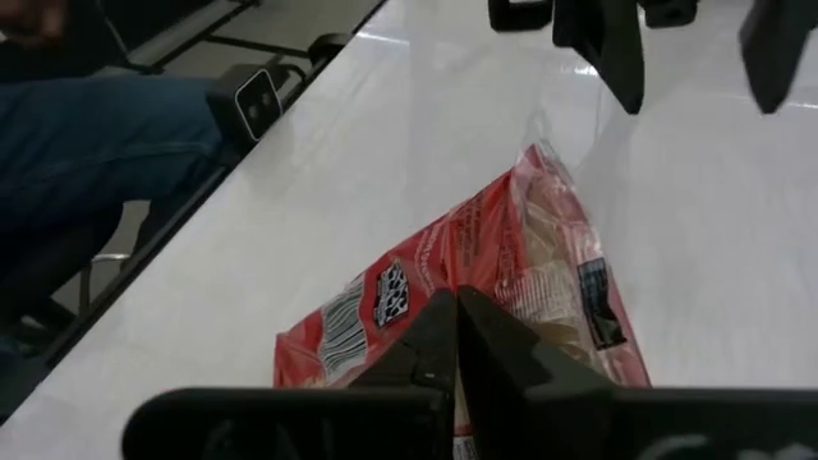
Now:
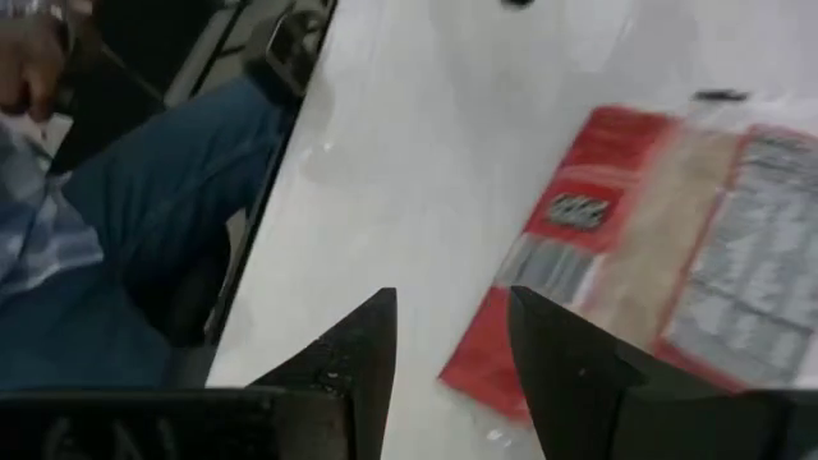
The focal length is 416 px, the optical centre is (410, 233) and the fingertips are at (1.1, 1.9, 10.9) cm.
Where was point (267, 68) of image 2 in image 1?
[230, 108]
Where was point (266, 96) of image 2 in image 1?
[219, 128]
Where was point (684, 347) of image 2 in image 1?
out of view
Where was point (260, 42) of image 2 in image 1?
[232, 83]
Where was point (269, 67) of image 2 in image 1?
[232, 106]
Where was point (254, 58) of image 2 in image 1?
[221, 93]
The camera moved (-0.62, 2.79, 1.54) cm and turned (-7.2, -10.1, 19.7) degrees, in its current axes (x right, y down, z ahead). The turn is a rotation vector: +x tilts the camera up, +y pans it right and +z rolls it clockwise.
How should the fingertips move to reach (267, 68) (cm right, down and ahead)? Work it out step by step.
In image 1: (230, 108)
Lens distortion: small
Corrected for the turn = (230, 108) rotated by (7.2, 10.1, -19.7) degrees = (267, 115)
Shift in y = 115 - 68 = 47 px
Pixels from centre = 115 - 233 = -118 px
Depth = (focal length × move down - pixels from centre × move ahead) / shift = (416 × 2.79 - (-118) × 1.54) / 47 = (1160.64 - (-181.72)) / 47 = 1342.36 / 47 = 28.6 cm
Right of the camera = (x - centre x) × depth / focal length = (267 - 410) × 28.6 / 416 = -9.8 cm
Down from the camera = (y - centre y) × depth / focal length = (68 - 233) × 28.6 / 416 = -11.3 cm
Offset = (right, down, depth) - fingertips = (-9.8, -11.3, 28.6) - (1.1, 1.9, 10.9) = (-10.9, -13.2, 17.7) cm
If I closed now, would that point be between the fingertips? no
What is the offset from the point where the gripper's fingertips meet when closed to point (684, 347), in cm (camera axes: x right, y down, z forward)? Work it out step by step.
In image 1: out of view, so can't triangulate
Estimated depth ≈ 15.2 cm
Right of the camera = (x - centre x) × depth / focal length = (684 - 410) × 15.2 / 416 = 10.0 cm
Down from the camera = (y - centre y) × depth / focal length = (347 - 233) × 15.2 / 416 = 4.2 cm
Offset = (right, down, depth) - fingertips = (10.0, 4.2, 15.2) - (1.1, 1.9, 10.9) = (8.9, 2.3, 4.3) cm
If I closed now, would that point be between the fingertips? no
